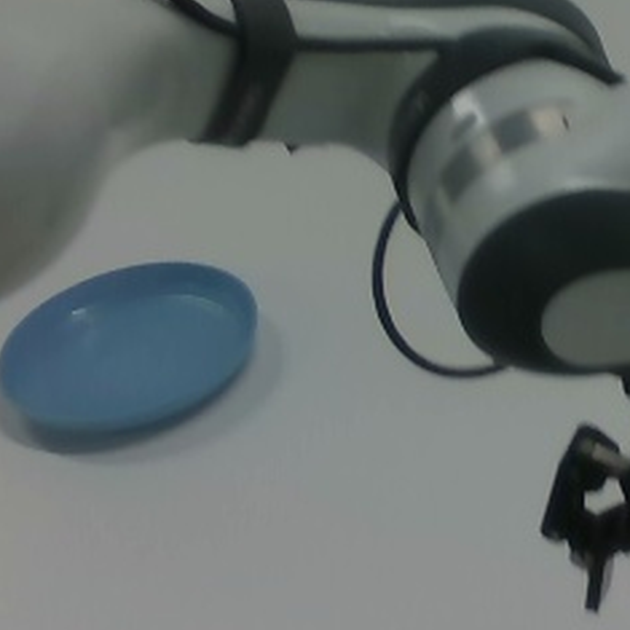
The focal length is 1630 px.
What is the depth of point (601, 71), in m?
0.62
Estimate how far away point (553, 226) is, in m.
0.55
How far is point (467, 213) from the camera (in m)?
0.57
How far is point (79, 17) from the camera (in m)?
0.52
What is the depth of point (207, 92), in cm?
60.3
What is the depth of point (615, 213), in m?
0.56
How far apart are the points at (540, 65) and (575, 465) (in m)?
0.22
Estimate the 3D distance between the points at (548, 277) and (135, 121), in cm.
15.7
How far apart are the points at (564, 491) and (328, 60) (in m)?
0.25
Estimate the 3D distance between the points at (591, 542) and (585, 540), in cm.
0.7
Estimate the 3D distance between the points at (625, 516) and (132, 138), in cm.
31.3
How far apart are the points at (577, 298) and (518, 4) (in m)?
0.14
